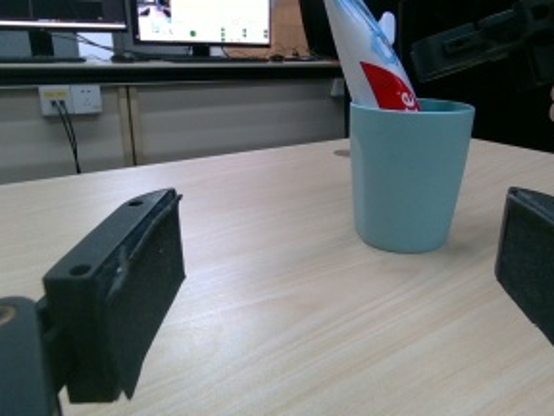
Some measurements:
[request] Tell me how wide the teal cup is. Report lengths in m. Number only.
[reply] 0.075
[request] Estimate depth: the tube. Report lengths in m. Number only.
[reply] 0.291
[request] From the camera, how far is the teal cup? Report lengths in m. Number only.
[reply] 0.266
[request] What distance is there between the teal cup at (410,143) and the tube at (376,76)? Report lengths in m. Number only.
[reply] 0.058
